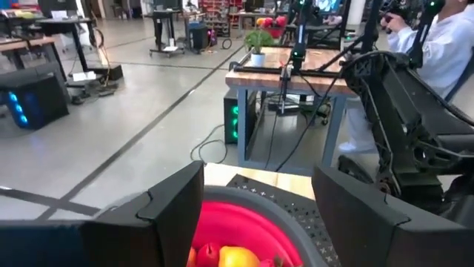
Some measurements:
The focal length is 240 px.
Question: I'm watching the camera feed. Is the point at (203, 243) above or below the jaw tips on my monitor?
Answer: Below

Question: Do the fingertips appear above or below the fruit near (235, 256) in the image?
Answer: Above

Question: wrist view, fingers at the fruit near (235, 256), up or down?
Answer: Down

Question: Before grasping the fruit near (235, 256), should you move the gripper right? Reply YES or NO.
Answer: NO

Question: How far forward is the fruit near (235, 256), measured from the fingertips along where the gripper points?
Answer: Roughly 82 mm

